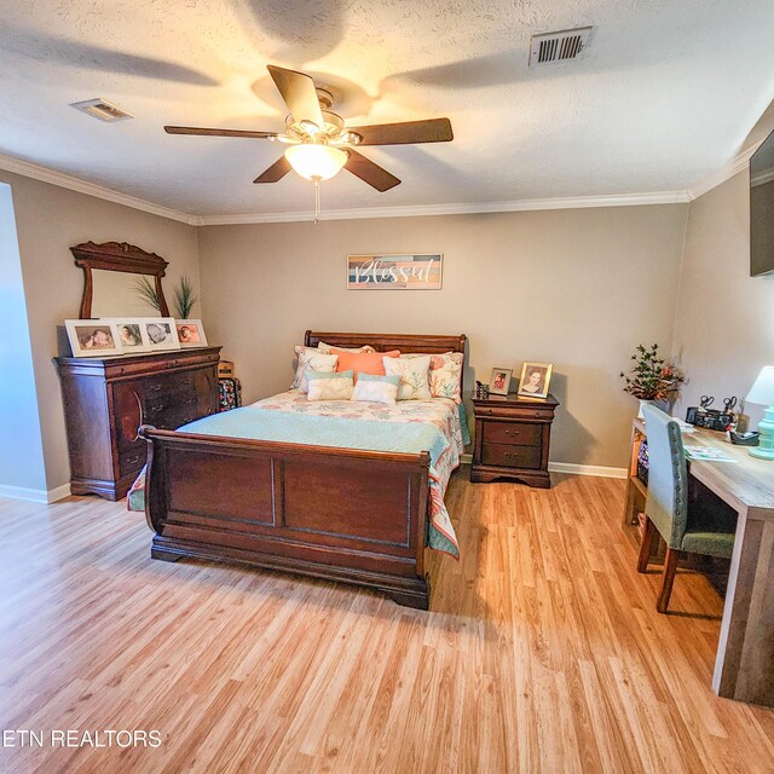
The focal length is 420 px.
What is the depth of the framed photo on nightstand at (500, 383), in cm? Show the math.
Edges: (502, 368), (497, 395)
True span ≈ 26.0 cm
Span in pixels = √((502 - 497)² + (395 - 368)²) = 27 px
Distance = focal length × true span / span in pixels = 420 × 26.0 / 27 = 404.4 cm
